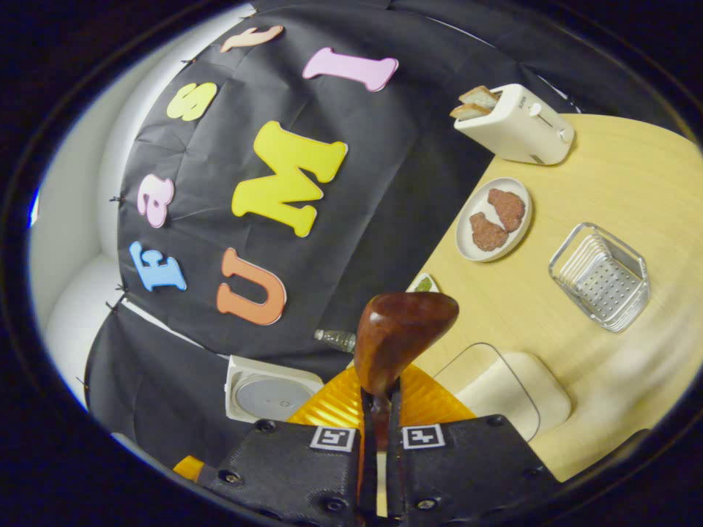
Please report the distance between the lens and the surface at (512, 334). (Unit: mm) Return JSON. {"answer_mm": 293}
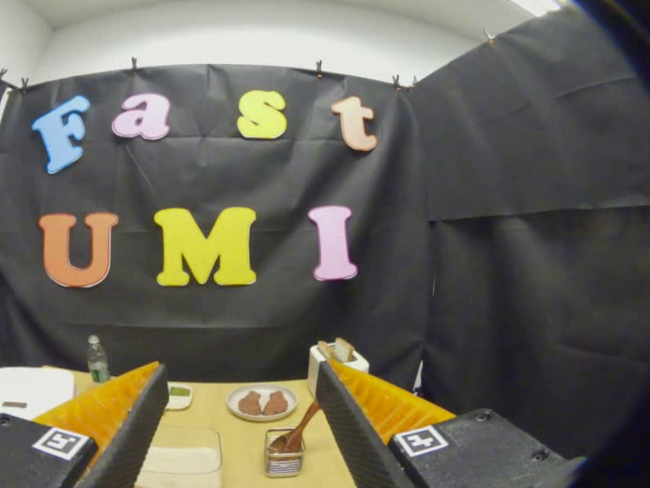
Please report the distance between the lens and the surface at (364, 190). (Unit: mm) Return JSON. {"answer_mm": 1232}
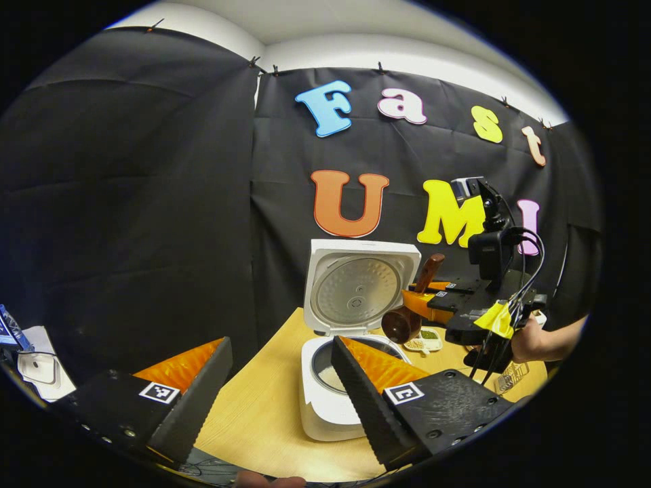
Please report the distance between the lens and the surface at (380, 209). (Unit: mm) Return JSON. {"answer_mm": 892}
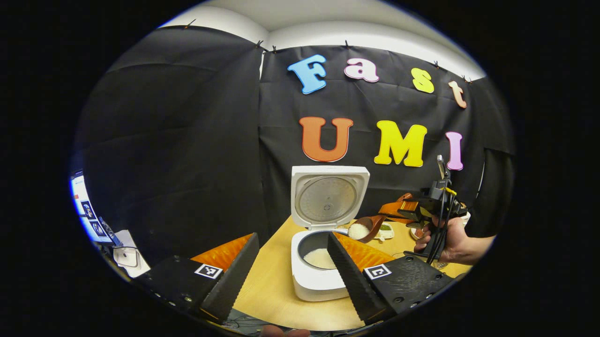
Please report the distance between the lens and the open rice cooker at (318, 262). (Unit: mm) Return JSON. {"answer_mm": 406}
